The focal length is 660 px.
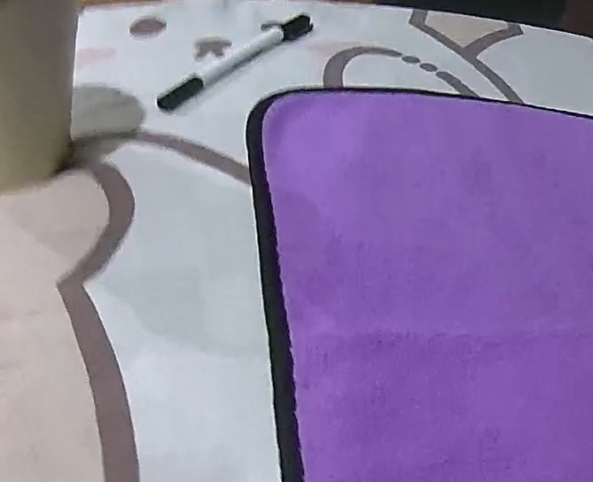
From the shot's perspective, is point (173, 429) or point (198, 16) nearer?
point (173, 429)

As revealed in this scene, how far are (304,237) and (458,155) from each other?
0.108 meters

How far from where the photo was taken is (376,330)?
0.781ft

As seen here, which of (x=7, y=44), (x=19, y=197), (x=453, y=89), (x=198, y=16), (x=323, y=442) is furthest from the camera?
(x=198, y=16)

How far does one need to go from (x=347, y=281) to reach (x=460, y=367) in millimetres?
56

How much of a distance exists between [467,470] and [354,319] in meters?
0.071

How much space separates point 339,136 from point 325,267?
3.87 inches

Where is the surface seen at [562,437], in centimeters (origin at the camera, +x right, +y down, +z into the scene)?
(9.1, 6.6, 20.8)

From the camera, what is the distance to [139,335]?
23.5cm

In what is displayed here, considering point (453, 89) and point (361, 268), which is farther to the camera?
point (453, 89)

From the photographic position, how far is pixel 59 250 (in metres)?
0.267

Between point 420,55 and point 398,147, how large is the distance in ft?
0.440

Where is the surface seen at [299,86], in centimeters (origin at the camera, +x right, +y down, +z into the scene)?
(-0.2, -9.1, 38.2)

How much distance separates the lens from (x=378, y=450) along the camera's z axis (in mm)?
199

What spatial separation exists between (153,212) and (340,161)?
9.1cm

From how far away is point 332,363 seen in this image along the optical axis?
0.737 feet

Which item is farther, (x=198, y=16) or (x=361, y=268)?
(x=198, y=16)

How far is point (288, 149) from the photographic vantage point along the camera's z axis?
323 millimetres

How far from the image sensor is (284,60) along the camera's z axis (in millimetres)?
409

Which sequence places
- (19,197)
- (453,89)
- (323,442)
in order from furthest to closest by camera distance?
(453,89)
(19,197)
(323,442)

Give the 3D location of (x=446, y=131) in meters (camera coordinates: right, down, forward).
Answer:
(0.077, -0.061, 0.352)

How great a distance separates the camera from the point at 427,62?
1.412 ft

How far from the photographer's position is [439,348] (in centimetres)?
23.4
